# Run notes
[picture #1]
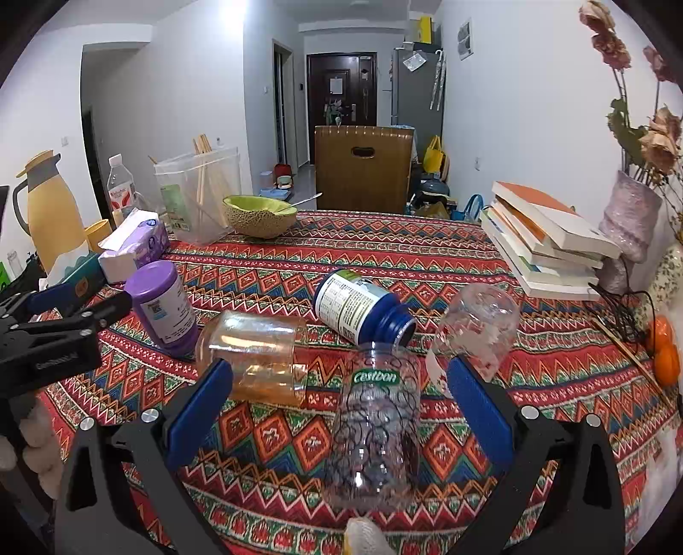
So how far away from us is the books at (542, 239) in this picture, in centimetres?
30.8
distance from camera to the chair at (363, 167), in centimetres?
95.2
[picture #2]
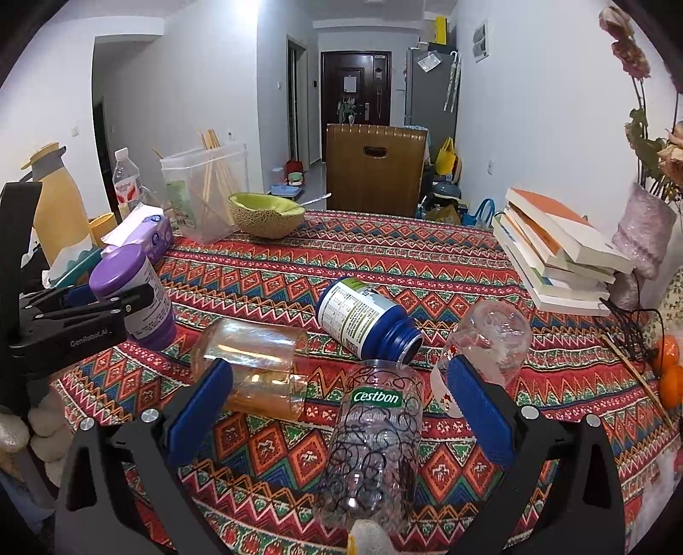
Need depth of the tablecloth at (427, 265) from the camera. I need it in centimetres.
39.3
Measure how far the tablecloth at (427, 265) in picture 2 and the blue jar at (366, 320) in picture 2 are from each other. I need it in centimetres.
21.6
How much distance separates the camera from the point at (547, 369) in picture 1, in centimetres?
21.8
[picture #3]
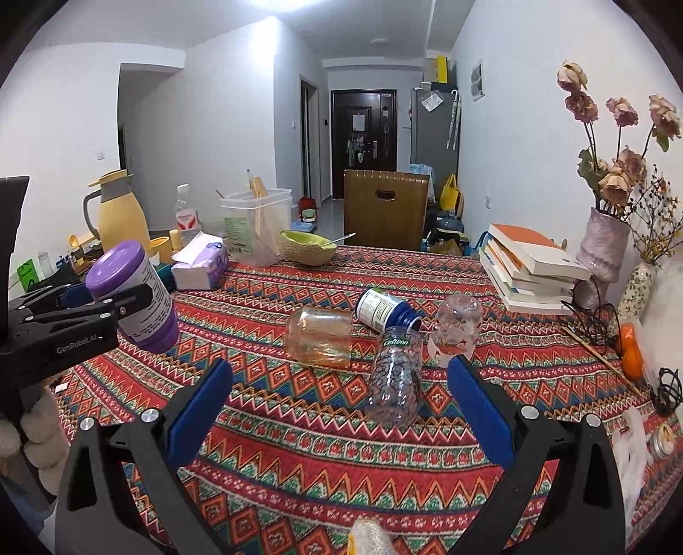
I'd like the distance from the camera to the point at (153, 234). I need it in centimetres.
329.1
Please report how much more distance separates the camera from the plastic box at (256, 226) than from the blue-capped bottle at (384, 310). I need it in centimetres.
20.0
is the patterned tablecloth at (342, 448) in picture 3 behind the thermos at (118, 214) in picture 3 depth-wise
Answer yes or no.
no
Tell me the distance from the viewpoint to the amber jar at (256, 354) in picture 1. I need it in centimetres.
17.8
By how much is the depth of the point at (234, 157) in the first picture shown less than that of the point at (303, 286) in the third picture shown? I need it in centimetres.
10.8
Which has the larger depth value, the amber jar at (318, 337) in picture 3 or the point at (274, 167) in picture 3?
point at (274, 167) in picture 3
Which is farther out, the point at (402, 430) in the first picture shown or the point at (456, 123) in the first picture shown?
point at (456, 123) in the first picture shown
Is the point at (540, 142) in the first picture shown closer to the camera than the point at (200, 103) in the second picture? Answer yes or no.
yes
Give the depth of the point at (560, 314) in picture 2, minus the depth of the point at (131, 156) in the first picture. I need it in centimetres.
-207.3
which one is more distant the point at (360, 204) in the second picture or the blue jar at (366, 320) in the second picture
point at (360, 204) in the second picture
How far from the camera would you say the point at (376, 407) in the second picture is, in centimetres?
15.3
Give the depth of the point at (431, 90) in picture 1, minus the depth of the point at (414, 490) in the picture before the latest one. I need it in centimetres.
195.2
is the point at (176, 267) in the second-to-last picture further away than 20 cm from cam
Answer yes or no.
yes
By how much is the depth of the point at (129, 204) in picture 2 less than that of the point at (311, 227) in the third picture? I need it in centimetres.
262.8
